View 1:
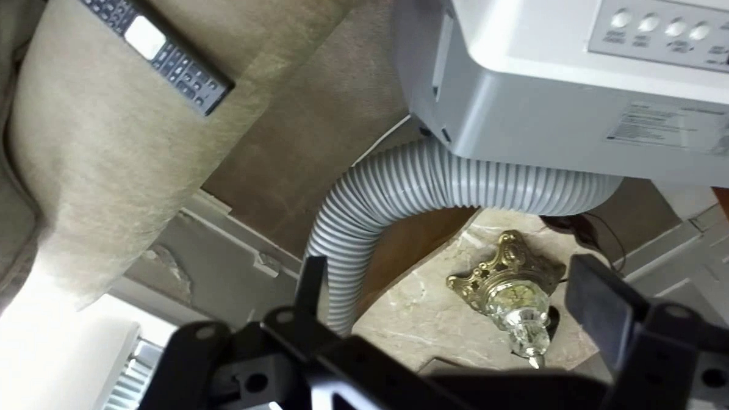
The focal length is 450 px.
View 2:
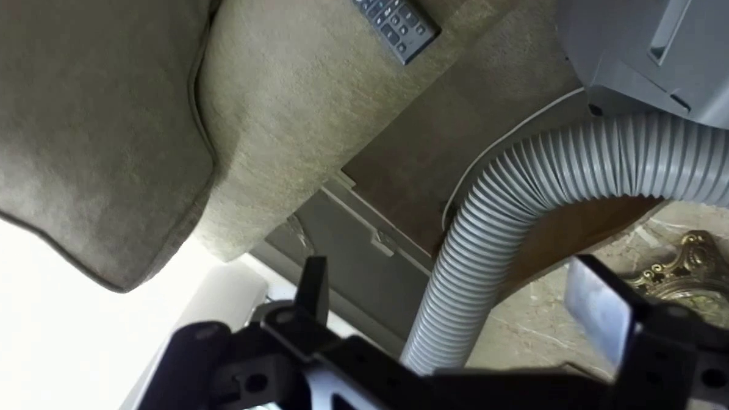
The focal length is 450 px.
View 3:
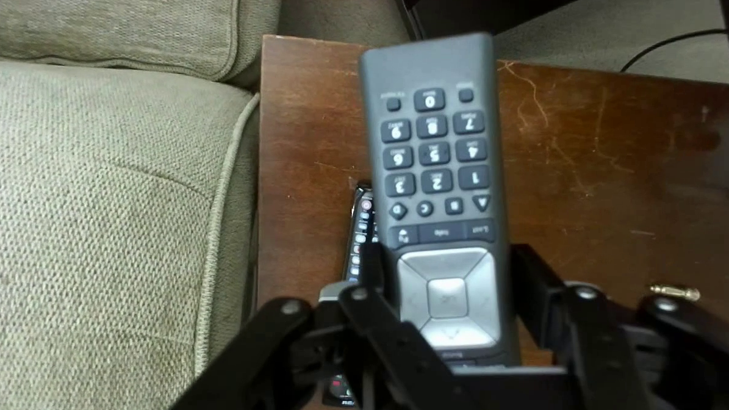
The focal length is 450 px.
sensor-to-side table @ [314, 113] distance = 0.39 metres.
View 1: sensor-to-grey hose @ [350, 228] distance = 0.81 metres.
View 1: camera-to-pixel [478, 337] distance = 1.06 metres.
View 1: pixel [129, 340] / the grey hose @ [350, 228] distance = 0.60 metres.
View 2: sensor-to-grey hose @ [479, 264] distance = 0.80 metres.
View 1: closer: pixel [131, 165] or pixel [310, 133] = Pixel [131, 165].
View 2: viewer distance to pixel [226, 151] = 0.62 metres.
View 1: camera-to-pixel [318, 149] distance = 1.36 metres.
